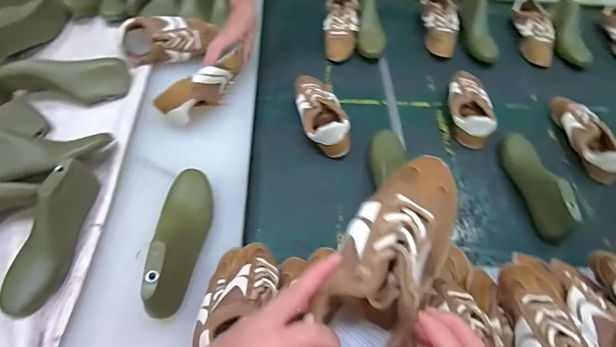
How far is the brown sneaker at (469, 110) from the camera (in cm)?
84.3
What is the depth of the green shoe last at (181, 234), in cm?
56.6
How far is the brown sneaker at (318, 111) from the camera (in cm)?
80.1
